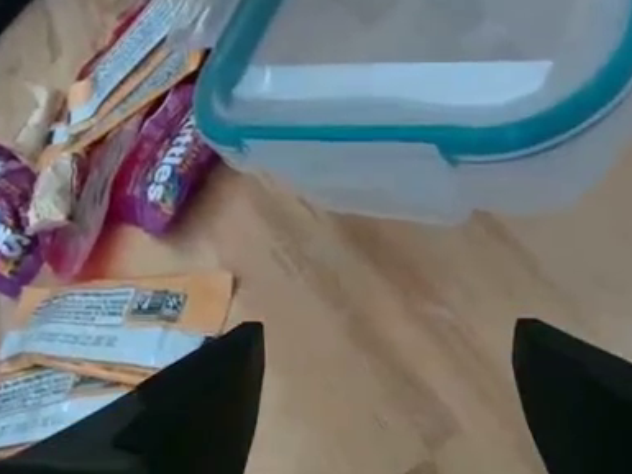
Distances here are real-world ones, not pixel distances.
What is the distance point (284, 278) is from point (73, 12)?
413 mm

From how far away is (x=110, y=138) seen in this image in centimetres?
31.3

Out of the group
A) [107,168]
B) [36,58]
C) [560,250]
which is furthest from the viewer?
[36,58]

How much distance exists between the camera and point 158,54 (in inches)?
12.31

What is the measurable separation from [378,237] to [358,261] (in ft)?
0.036

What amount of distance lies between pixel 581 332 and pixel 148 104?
0.257 m

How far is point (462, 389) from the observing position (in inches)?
5.58

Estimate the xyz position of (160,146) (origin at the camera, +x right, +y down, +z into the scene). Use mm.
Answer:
(-76, -44, 265)

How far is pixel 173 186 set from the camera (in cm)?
24.5

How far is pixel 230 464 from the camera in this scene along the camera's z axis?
8.4 cm

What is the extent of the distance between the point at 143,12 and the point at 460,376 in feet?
0.991

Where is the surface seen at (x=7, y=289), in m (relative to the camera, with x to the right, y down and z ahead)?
(-0.172, 0.030, 0.302)

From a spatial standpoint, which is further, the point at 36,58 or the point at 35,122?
the point at 36,58

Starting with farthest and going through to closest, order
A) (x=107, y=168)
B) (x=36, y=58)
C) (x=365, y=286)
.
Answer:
(x=36, y=58), (x=107, y=168), (x=365, y=286)

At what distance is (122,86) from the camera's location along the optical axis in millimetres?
328

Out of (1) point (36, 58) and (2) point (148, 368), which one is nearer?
(2) point (148, 368)

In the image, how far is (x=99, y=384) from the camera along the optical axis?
222mm

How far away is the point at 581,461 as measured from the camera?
79mm

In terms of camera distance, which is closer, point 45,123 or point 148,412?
point 148,412

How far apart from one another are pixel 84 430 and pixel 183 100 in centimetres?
24.0

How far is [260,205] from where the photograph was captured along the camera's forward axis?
8.86 inches

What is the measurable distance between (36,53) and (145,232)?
0.333 m

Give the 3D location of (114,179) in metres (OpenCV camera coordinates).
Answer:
(-0.104, -0.029, 0.281)
